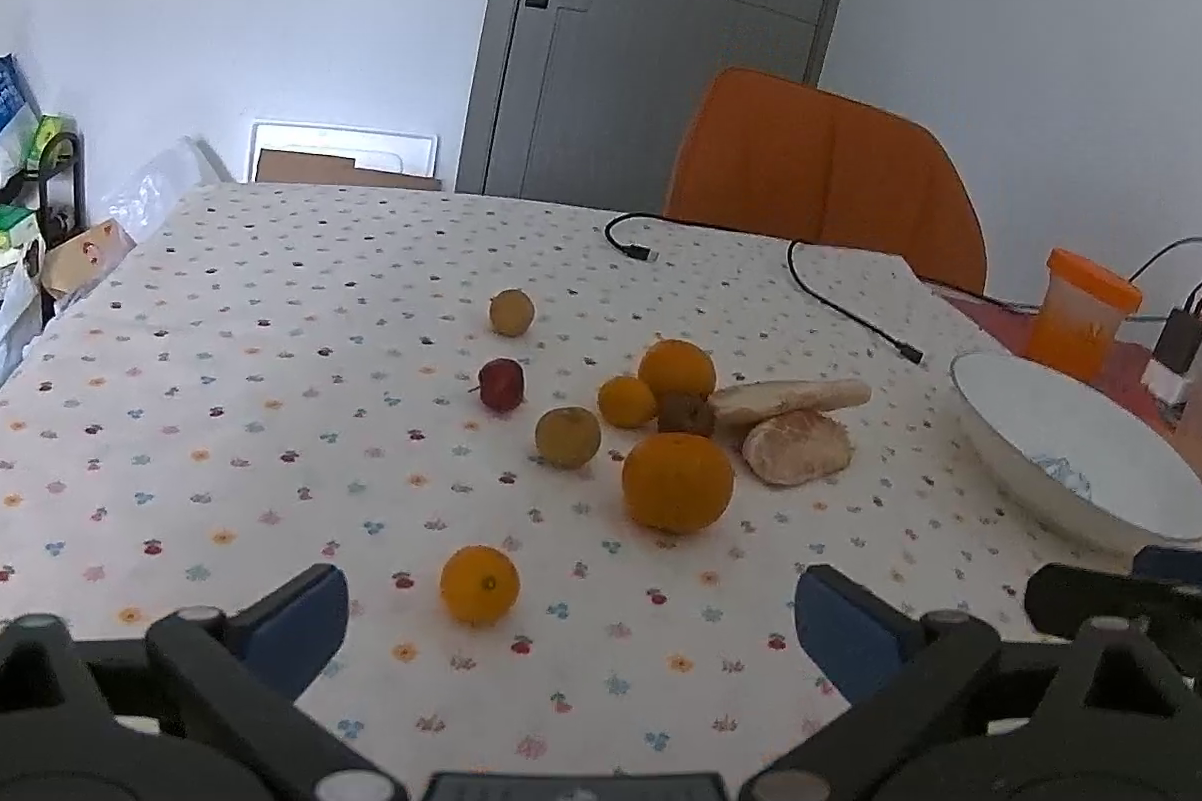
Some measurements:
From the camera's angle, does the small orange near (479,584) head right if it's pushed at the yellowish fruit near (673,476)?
yes
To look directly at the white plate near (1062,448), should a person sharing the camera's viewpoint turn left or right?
right
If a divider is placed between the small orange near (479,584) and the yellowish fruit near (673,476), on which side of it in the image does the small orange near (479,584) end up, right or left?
left
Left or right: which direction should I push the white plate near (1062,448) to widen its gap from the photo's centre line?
right
